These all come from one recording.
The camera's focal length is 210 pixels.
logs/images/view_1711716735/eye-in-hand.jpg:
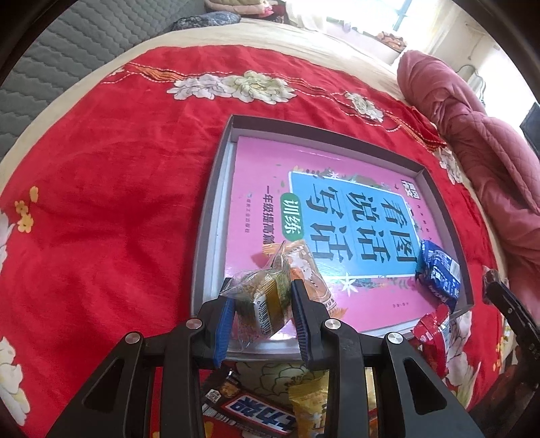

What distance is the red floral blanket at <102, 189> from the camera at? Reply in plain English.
It's 0.15 m away.
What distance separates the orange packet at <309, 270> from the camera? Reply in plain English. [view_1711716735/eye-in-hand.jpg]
About 0.14 m.
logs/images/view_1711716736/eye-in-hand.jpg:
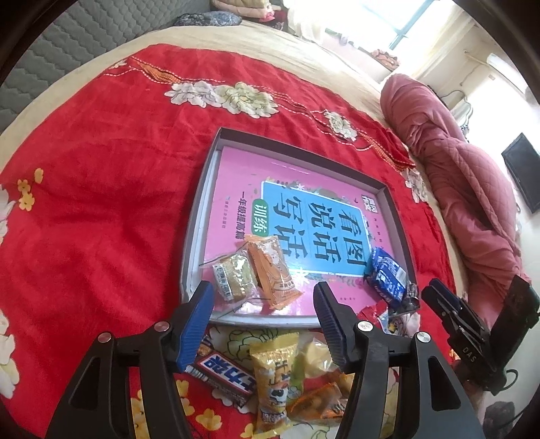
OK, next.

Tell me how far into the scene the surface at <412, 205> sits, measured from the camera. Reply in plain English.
Approximately 0.39 m.
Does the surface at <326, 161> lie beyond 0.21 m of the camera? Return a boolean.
true
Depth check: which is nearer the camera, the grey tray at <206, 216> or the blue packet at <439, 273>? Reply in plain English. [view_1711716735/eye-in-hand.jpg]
Looks like the grey tray.
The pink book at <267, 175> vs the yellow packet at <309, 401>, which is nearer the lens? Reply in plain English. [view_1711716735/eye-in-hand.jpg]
I'd say the yellow packet.
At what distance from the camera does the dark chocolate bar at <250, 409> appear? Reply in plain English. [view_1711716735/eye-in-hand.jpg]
Maybe 0.09 m.
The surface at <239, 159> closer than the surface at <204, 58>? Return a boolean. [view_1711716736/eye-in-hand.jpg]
true
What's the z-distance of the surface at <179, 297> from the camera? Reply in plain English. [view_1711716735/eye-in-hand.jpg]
0.13 m or so.
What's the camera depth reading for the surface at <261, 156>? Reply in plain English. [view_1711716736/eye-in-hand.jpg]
Close to 0.28 m.
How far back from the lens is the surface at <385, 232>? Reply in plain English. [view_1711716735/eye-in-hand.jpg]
Close to 0.20 m.
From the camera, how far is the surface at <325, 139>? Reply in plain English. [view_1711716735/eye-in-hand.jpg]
The camera is 0.23 m from the surface at <325, 139>.
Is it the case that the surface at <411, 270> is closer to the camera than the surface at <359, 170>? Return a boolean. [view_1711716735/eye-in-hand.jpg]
true
